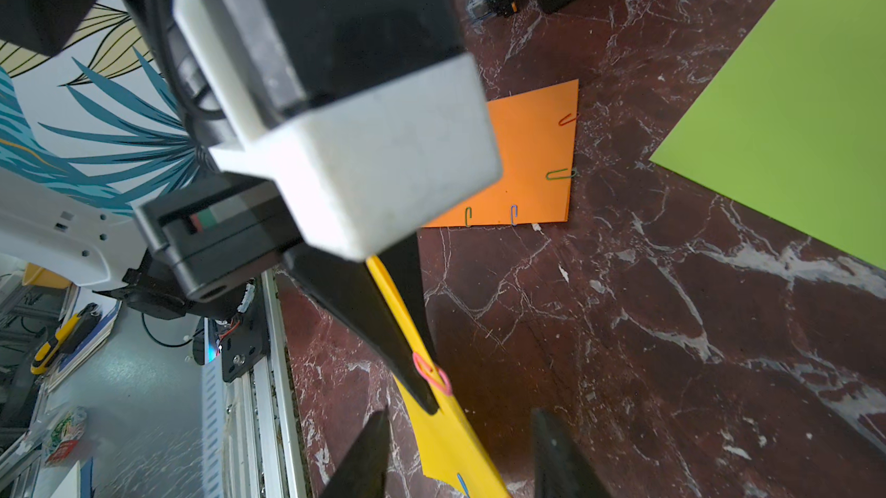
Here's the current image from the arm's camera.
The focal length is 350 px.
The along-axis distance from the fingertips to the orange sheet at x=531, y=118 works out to 12.4 in.
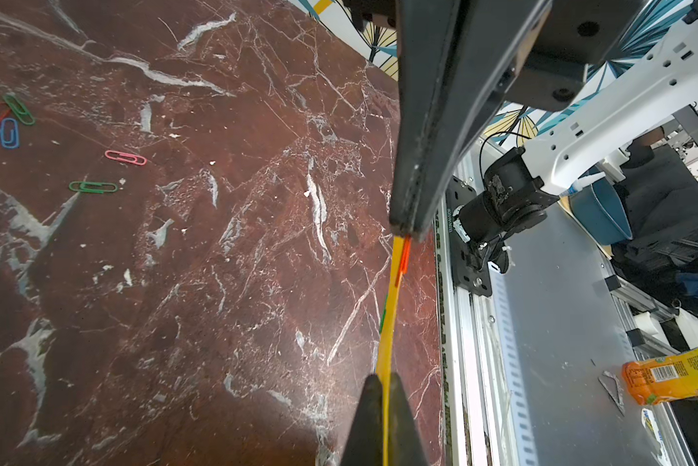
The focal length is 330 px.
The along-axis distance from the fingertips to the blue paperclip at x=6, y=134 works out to 6.8 in.
